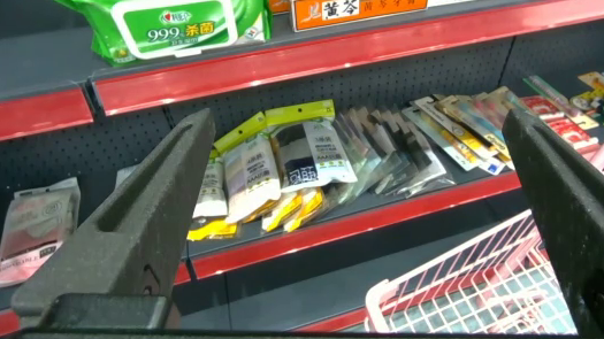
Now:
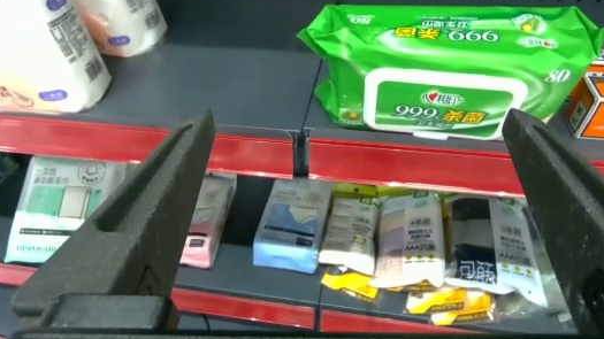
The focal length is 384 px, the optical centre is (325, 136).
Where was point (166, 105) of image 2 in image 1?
out of view
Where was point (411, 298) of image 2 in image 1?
[264, 220]
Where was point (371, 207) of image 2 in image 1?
[215, 165]
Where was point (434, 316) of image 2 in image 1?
[285, 226]
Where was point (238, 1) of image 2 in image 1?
[7, 1]
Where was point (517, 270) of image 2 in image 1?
[331, 164]
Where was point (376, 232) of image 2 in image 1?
[224, 182]
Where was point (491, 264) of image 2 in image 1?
[311, 166]
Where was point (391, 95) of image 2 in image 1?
[138, 23]
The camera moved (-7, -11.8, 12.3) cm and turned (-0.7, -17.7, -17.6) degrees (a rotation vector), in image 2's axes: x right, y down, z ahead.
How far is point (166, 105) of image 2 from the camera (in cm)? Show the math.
Match in image 1: out of view, so can't triangulate
Depth by eye ≈ 38.6 cm
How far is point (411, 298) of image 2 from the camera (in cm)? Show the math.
Match in image 1: (264, 220)
Lens distortion: small
Without the rotation = (264, 220) rotated by (0.7, 17.7, 17.6) degrees = (360, 210)
Shift in y = 210 - 298 = -88 px
Pixels from centre = 210 - 136 = 74 px
Depth = (focal length · move down - pixels from centre · move ahead) / shift = (384 · (-11.8) - 74 · 12.3) / (-88) = (-4531.2 - 910.2) / (-88) = -5441.4 / (-88) = 61.8 cm
